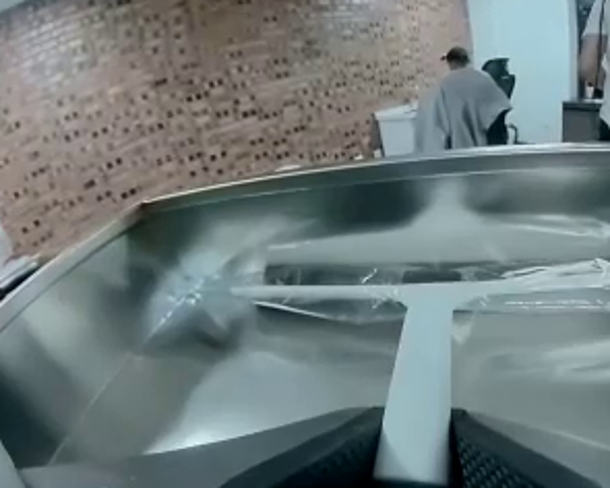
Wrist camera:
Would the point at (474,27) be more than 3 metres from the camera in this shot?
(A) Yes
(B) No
A
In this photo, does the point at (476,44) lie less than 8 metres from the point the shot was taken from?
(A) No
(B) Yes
B
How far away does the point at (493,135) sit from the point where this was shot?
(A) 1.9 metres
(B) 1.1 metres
A
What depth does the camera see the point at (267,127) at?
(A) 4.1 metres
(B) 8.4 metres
A
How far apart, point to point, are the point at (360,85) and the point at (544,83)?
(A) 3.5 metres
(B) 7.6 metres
A
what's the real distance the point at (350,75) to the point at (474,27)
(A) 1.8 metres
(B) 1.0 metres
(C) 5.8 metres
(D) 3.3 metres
D
